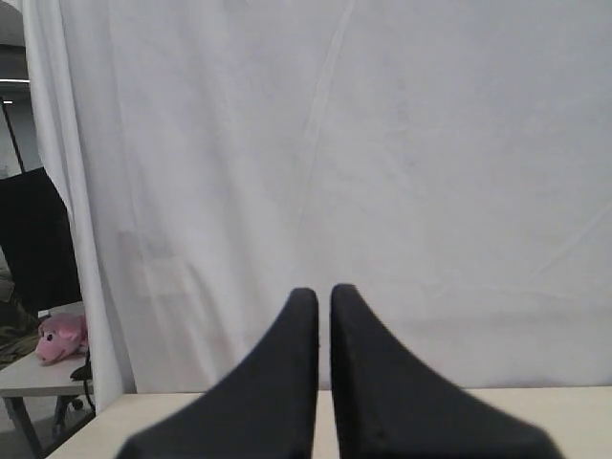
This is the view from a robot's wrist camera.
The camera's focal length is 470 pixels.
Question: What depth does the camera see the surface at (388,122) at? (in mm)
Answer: The camera is 758 mm from the surface at (388,122).

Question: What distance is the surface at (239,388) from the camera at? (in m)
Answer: 0.071 m.

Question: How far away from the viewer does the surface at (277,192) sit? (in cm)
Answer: The camera is 83.8 cm from the surface at (277,192).

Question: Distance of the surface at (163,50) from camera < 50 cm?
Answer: no

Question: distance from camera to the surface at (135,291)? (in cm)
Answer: The surface at (135,291) sits about 94.8 cm away.

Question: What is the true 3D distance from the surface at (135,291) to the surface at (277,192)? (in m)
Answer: Approximately 0.366 m.

